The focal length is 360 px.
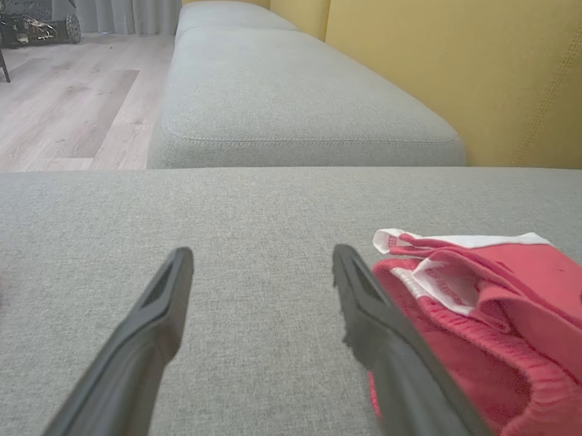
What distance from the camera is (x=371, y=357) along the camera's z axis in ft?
0.265

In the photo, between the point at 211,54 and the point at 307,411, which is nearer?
the point at 307,411

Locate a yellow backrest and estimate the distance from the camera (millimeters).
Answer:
[521, 59], 602 millimeters

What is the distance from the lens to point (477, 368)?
15.8 cm

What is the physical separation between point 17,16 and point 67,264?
316.4 centimetres

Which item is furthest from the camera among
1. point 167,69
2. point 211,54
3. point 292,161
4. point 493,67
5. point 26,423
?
point 167,69

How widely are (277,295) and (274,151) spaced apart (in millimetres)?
372

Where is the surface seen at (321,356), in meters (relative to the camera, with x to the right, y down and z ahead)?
(0.016, 0.075, 0.192)

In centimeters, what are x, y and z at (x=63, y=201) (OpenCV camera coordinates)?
(-20.2, -1.5, 29.7)

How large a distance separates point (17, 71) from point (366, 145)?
2.243 meters

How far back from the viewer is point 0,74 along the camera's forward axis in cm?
180.1

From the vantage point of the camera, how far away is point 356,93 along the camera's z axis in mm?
696

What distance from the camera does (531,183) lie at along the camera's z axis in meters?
0.421

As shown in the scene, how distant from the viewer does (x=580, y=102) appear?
57.7 cm

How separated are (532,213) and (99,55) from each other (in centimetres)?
279.0

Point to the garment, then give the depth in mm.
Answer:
(521, 290), 152 mm

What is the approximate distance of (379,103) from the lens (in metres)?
0.680

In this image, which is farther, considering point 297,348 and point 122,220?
point 122,220

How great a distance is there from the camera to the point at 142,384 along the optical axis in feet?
0.220
